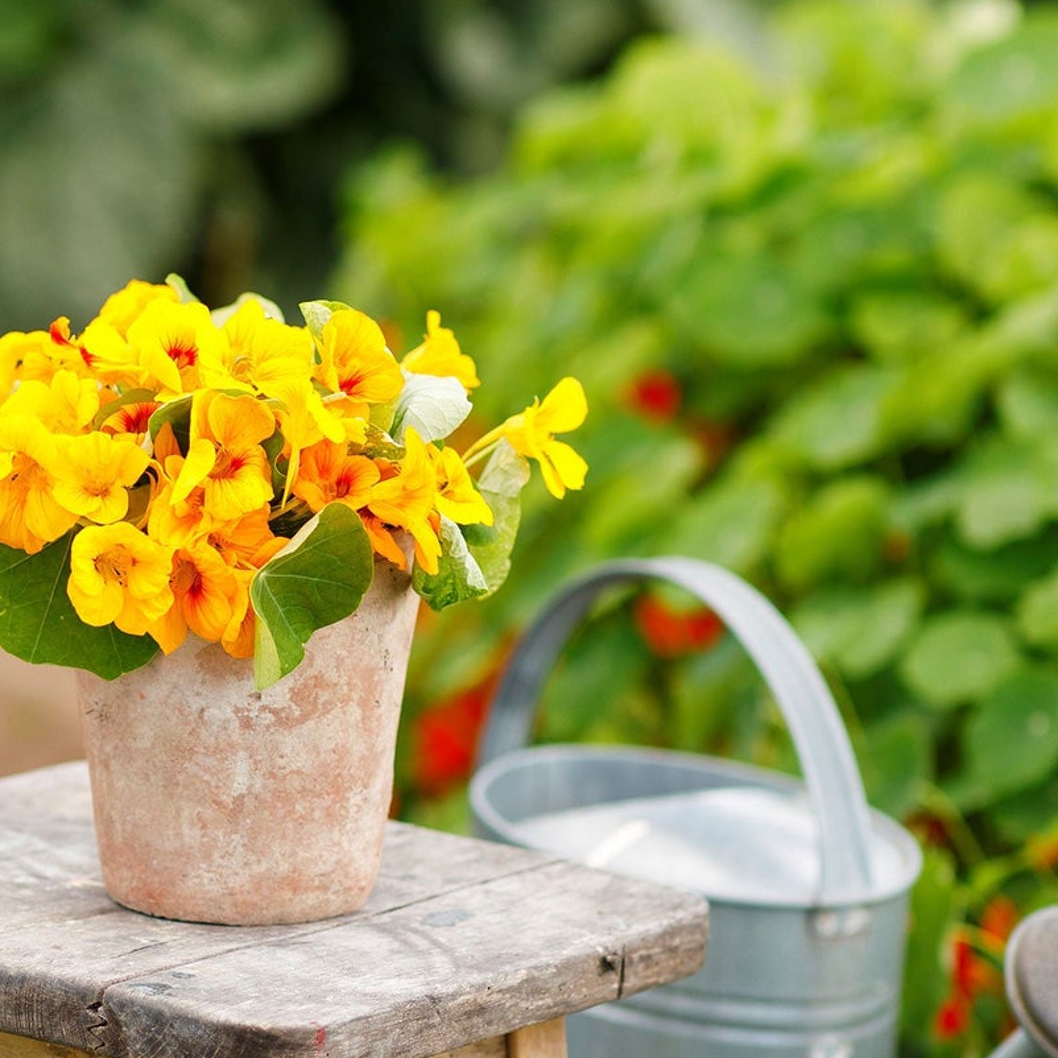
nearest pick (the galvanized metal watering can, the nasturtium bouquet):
The nasturtium bouquet
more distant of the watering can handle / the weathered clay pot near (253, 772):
The watering can handle
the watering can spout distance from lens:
136 cm
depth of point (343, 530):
122 cm
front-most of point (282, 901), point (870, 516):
Point (282, 901)
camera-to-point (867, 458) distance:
200 cm
